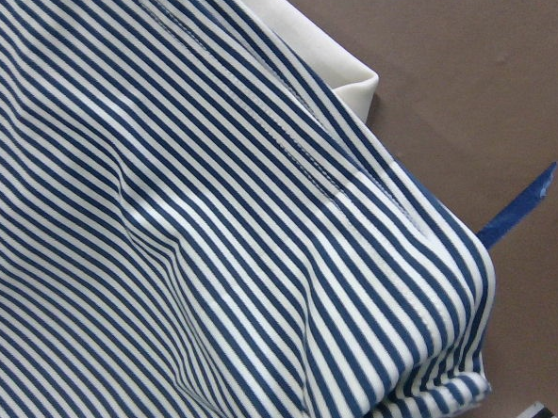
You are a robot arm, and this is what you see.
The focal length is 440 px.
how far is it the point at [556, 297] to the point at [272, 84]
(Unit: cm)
That's roughly 17 cm.

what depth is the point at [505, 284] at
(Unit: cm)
I'd say 21 cm.

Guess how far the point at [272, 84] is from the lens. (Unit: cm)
Depth: 20 cm.

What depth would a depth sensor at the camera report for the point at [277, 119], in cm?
I'd say 19 cm.

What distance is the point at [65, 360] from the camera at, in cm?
Maybe 23 cm.

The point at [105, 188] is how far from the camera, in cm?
Approximately 22 cm.

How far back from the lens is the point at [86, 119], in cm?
21 cm, roughly.

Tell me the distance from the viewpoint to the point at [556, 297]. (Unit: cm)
Roughly 21 cm from the viewpoint.

